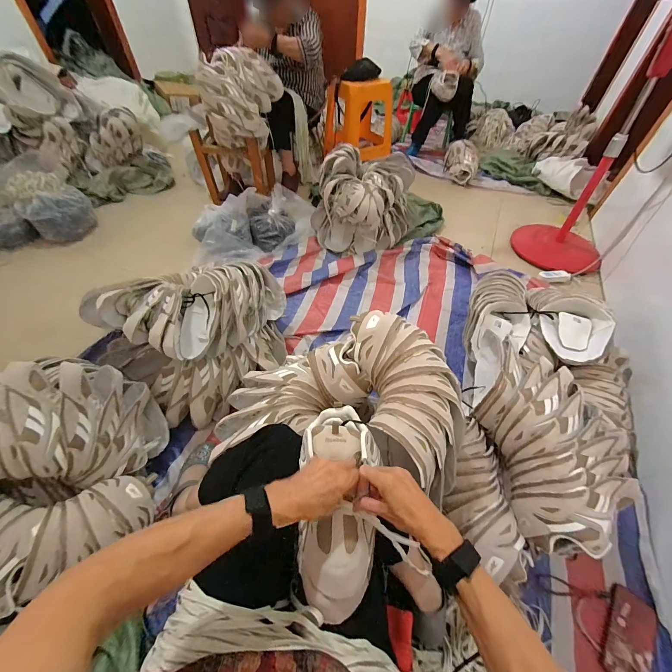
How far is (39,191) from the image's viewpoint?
1.24m

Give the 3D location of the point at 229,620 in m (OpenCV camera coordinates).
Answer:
(-0.130, 0.348, 0.357)

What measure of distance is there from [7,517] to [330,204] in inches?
50.90

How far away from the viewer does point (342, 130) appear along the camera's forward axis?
174.9 centimetres

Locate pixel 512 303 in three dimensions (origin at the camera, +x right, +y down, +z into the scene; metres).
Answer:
(0.550, -0.103, 0.907)

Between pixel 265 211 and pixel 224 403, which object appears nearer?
pixel 224 403

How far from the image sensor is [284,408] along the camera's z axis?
622mm

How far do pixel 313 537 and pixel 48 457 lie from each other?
0.56 m

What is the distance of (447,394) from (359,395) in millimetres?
178

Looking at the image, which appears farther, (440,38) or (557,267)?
(440,38)

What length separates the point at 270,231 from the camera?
134.1 centimetres

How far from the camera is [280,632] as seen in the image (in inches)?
14.11

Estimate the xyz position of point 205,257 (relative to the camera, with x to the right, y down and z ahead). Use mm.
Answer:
(-551, -331, 1231)

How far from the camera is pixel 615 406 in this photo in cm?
72.4

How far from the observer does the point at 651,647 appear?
0.56 metres

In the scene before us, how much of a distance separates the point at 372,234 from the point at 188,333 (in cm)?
89.1

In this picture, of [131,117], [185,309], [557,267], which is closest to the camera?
[185,309]

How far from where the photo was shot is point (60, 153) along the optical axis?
1474mm

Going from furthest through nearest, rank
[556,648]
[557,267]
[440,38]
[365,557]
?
[440,38] > [557,267] > [556,648] > [365,557]

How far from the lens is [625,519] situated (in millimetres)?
703

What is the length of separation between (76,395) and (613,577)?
1.22 metres

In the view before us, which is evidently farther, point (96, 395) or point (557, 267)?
point (557, 267)

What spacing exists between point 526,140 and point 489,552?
2.53 meters
